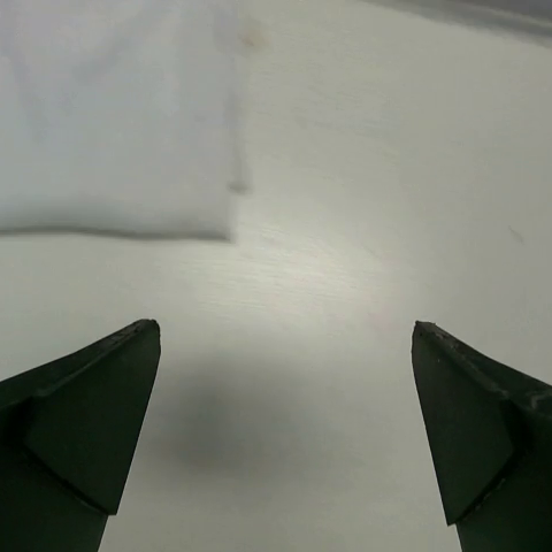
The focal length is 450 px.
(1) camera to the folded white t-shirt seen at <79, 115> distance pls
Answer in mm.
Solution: 326
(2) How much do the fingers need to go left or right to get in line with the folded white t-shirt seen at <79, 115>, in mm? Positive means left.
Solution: 156
